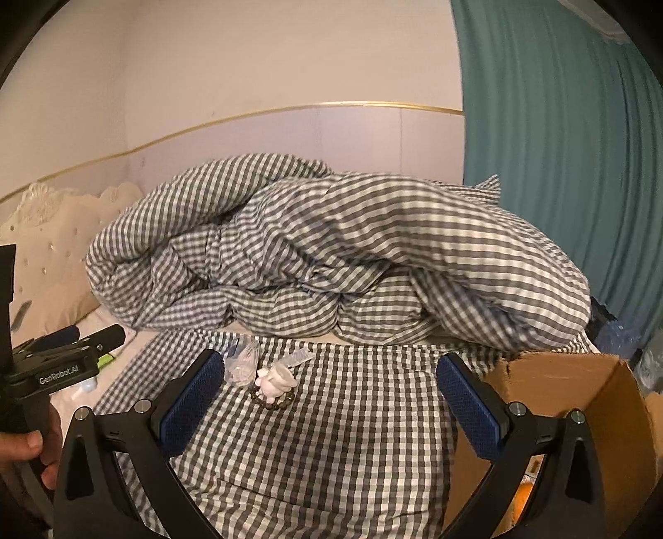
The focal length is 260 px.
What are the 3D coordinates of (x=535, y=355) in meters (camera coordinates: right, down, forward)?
(0.263, 0.100, 0.243)

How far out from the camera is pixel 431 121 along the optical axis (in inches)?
39.80

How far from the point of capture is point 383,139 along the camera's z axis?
1095 mm

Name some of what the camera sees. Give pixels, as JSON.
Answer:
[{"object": "cardboard box", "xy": [579, 398]}]

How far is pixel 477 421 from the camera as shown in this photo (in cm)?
7.0

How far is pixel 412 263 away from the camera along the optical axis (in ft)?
1.36

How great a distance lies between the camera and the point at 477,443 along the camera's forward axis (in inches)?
2.62

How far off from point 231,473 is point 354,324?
0.36 metres

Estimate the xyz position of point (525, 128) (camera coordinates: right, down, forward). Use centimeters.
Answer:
(109.3, -84.6, 94.7)

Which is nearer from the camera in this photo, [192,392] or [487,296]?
[192,392]

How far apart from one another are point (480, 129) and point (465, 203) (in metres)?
1.12

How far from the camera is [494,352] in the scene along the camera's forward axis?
403mm

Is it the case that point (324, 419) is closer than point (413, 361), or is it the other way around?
point (324, 419)

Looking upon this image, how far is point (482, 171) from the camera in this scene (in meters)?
1.13

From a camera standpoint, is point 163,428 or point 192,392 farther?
point 192,392

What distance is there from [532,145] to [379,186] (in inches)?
55.27

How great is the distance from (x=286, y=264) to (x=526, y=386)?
0.45 meters

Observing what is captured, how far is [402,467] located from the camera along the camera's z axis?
27.4 cm
